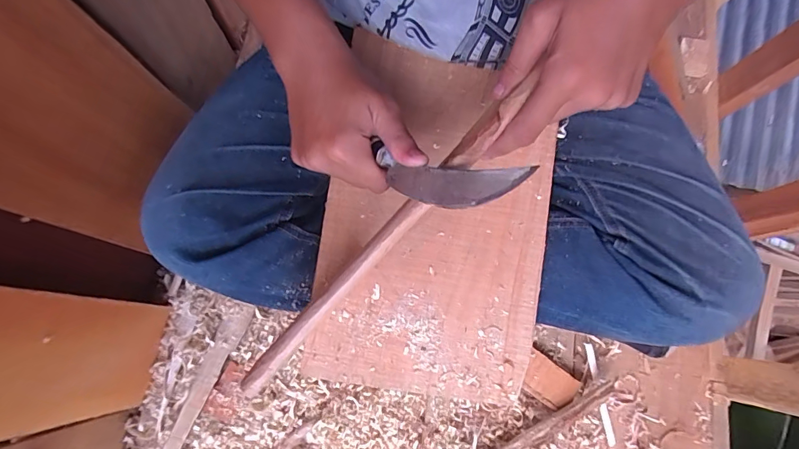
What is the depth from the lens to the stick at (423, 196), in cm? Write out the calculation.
Opposite edges: (244, 395), (531, 166)
Real size parallel to the image plane: about 23.0 cm
Size in pixels = sqrt((531 - 244)^2 + (395 - 166)^2) = 367 px
Focal length: about 420 px
Distance = focal length * real size / size in pixels = 420 * 23.0 / 367 = 26.3 cm
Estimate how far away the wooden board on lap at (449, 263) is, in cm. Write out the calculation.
Opposite edges: (463, 67), (409, 392)
Real size parallel to the image plane: about 30.0 cm
Size in pixels = sqrt((463 - 409)^2 + (392 - 67)^2) = 329 px
Distance = focal length * real size / size in pixels = 420 * 30.0 / 329 = 38.3 cm
